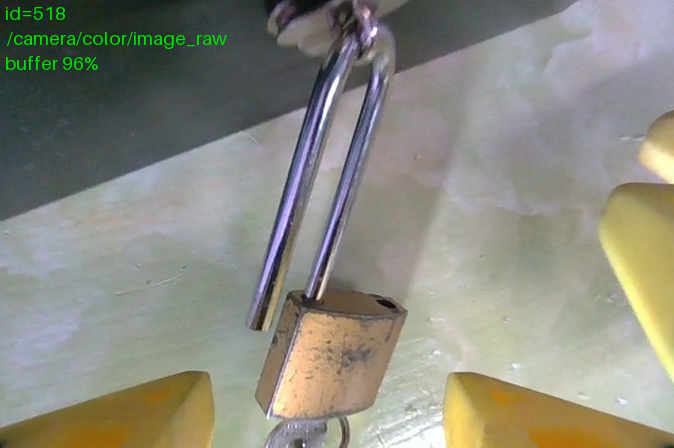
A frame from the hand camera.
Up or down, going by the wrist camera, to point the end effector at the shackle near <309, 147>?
Up
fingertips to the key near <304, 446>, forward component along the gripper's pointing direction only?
Approximately 0.005 m
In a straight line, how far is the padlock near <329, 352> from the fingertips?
Approximately 0.005 m
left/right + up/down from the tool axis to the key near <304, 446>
Left 0.006 m, then down 0.033 m
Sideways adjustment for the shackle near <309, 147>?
Left 0.004 m
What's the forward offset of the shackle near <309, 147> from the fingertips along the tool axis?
Approximately 0.011 m
